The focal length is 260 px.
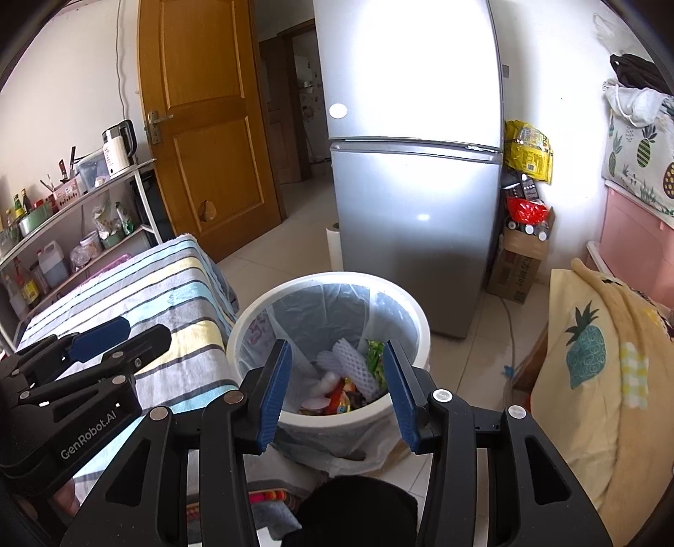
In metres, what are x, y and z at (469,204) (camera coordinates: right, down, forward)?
(0.325, -0.191, 0.550)

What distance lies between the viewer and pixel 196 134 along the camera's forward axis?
109.6 cm

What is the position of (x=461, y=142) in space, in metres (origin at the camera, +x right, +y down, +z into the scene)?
(0.288, -0.324, 0.480)

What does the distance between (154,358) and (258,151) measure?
1677mm

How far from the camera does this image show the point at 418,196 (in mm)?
617

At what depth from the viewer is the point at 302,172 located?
2.93 metres

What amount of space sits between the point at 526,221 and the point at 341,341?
0.79m

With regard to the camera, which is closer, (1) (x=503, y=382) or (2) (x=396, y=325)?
(2) (x=396, y=325)

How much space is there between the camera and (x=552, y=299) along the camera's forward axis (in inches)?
16.77

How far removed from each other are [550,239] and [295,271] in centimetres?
125.0

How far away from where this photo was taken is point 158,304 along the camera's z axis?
309 mm

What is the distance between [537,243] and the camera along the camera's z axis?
0.72 m

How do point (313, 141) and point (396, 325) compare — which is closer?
point (396, 325)

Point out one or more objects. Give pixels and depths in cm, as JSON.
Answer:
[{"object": "silver fridge", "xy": [413, 189], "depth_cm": 61.4}, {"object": "table", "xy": [139, 290], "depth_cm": 35.1}, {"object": "green wrapper", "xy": [373, 358], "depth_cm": 36.7}, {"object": "white round trash bin", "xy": [249, 320], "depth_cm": 33.7}]

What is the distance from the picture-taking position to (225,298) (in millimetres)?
598

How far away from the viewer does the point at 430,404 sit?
74mm

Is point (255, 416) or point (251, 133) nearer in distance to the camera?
point (255, 416)

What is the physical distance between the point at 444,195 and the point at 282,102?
2746 mm
